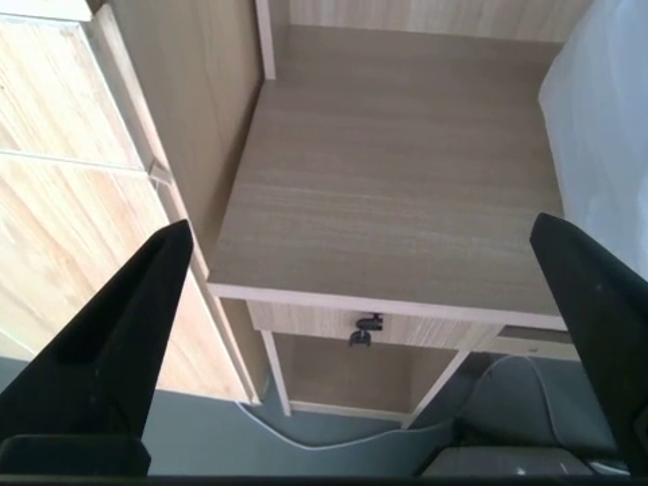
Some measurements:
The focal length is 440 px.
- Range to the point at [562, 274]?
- 11.5 centimetres.
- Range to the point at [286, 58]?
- 62.8 centimetres.
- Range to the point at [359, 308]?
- 42.8 centimetres.
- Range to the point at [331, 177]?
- 50.5 centimetres.
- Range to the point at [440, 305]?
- 41.7 centimetres.
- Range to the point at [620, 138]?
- 37.1 centimetres.
